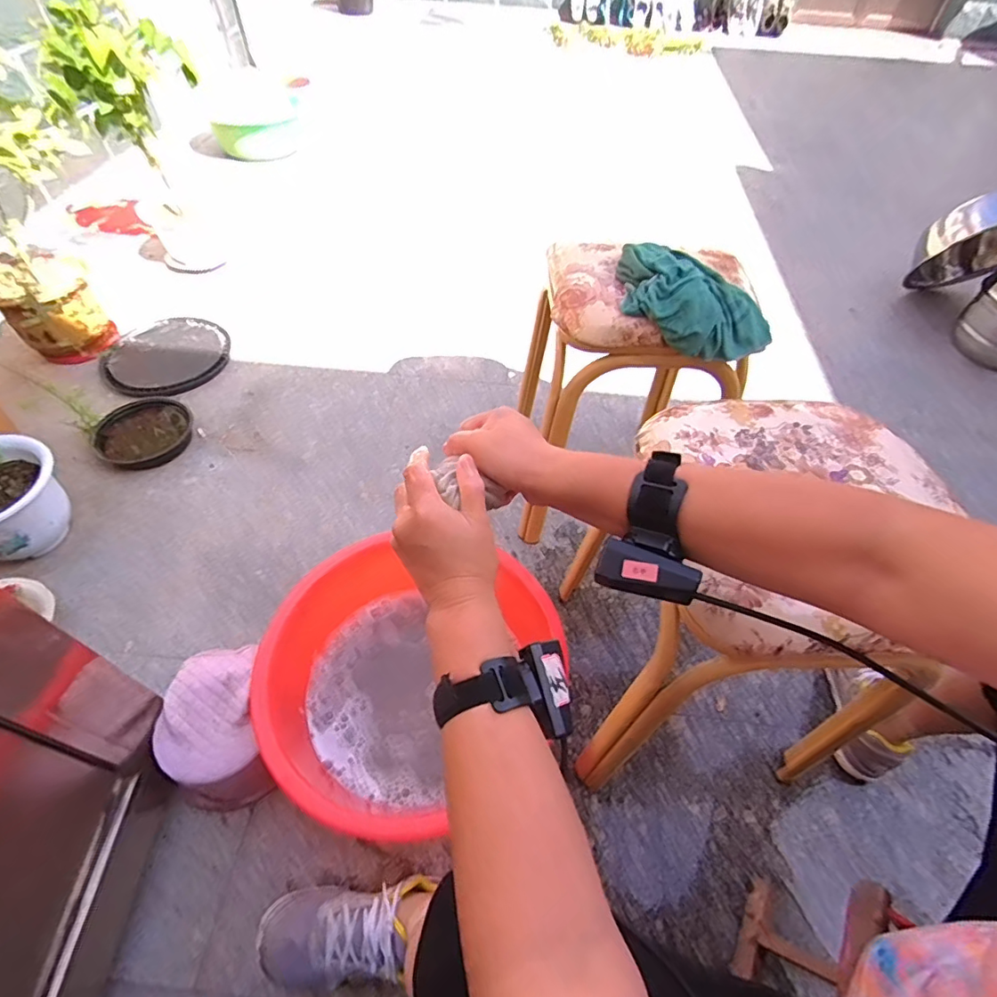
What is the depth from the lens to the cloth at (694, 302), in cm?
73.4
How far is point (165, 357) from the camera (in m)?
1.365
